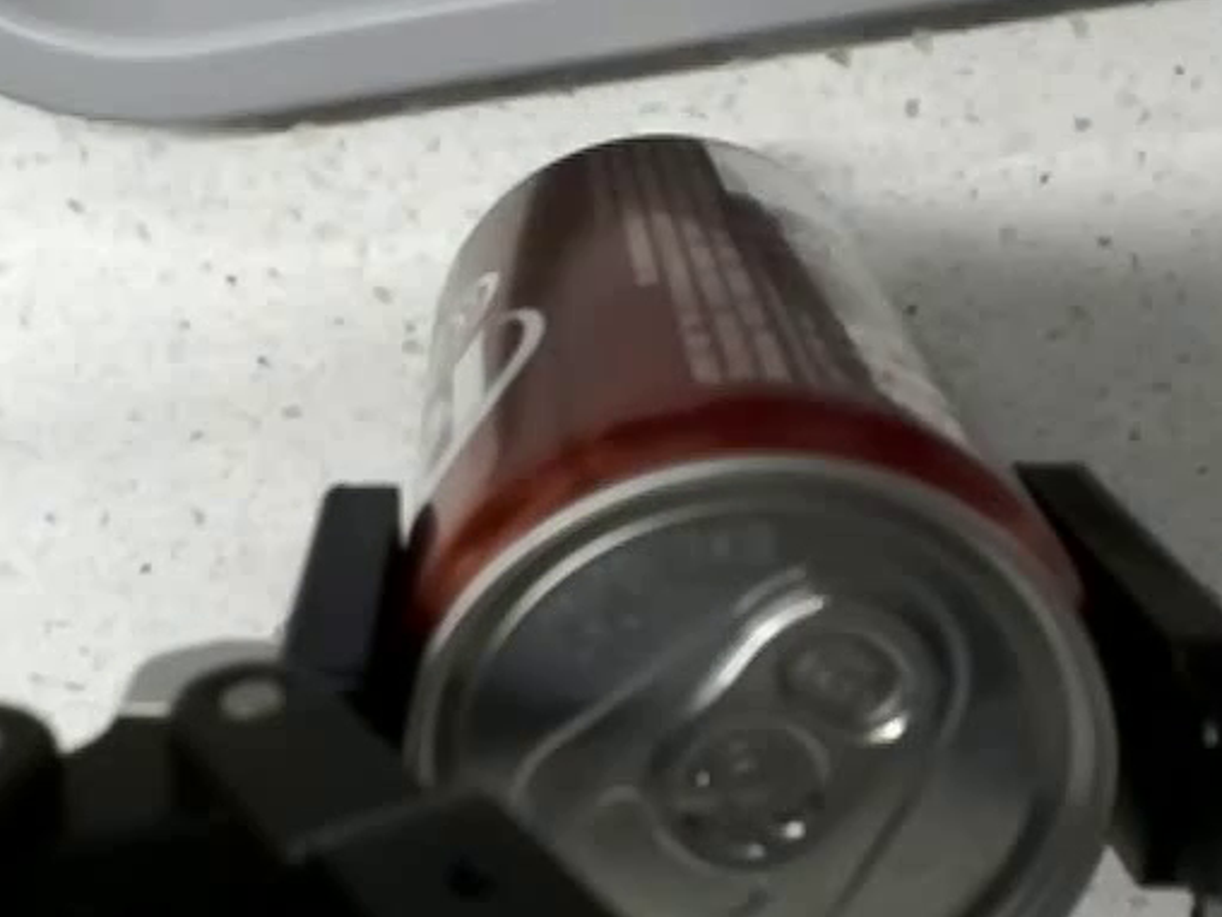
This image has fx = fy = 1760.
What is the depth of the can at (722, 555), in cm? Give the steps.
Physical size ≈ 5.0 cm
Edge pixels: (414, 555), (1064, 555)
Apparent size = 1064 - 414 = 650 px
Distance from the camera = focal length · physical size / apparent size = 1760 · 5.0 / 650 = 13.5 cm
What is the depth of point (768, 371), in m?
0.140
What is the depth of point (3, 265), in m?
0.257
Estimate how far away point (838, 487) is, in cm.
13.1
